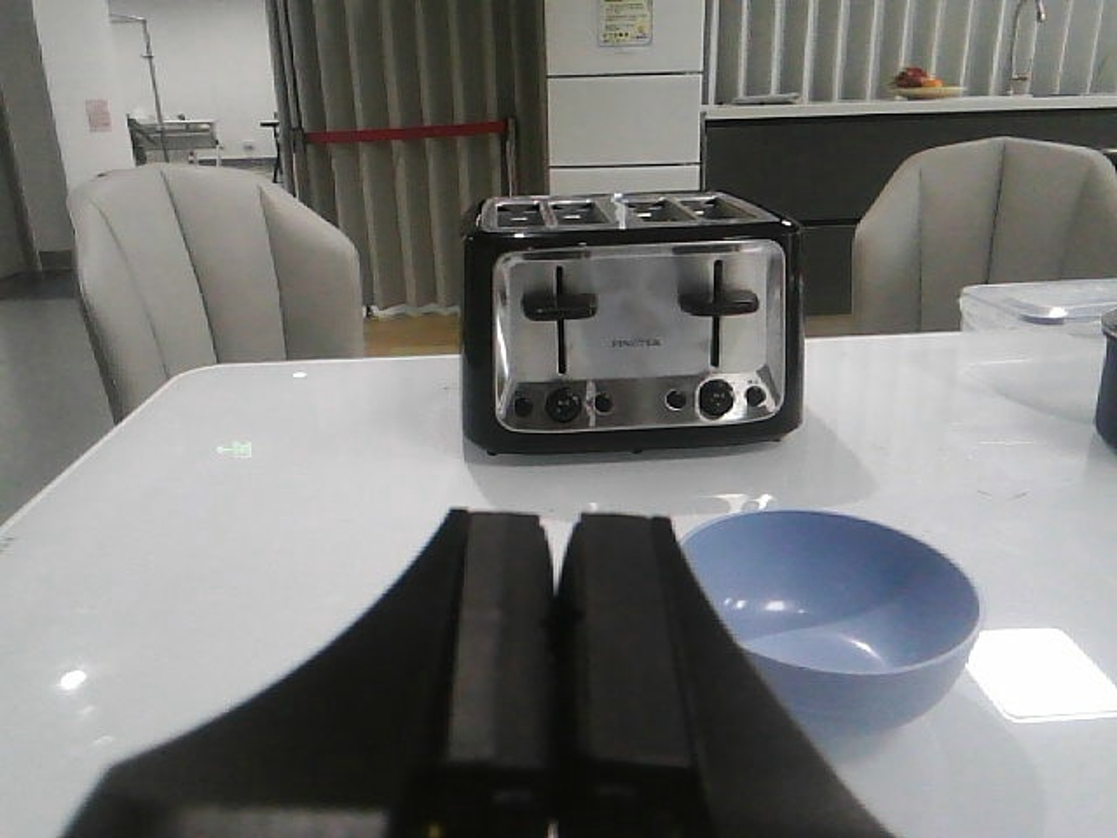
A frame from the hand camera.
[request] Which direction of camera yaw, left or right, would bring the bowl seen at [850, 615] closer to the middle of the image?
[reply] right
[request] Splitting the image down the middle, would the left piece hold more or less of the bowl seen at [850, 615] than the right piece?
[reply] less
